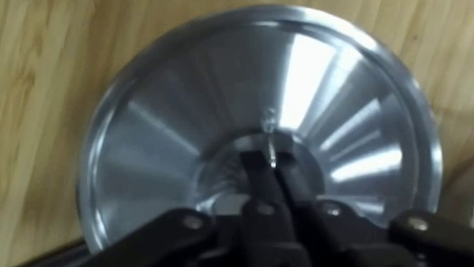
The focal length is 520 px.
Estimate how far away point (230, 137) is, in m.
0.160
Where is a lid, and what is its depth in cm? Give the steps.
Pixel: (264, 72)
Opposite edges: (85, 136), (428, 106)
Size in the image = √((428 − 85)² + (136 − 106)²) = 344 px
Actual size ≈ 10.9 cm
Depth = focal length × actual size / size in the image = 520 × 10.9 / 344 = 16.5 cm
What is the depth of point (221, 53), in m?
0.158
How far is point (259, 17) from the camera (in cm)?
15.7
